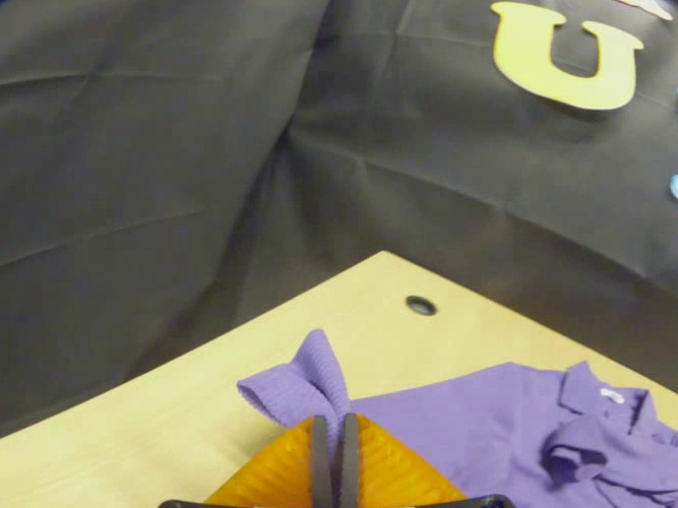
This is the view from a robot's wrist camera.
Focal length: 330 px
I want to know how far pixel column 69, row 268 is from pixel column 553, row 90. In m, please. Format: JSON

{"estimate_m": 1.143}

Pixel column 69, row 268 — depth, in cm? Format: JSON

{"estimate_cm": 55.3}

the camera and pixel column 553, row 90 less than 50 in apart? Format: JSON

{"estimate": true}

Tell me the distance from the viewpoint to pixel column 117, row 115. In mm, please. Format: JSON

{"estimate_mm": 529}

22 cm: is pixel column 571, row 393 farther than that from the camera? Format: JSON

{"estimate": true}

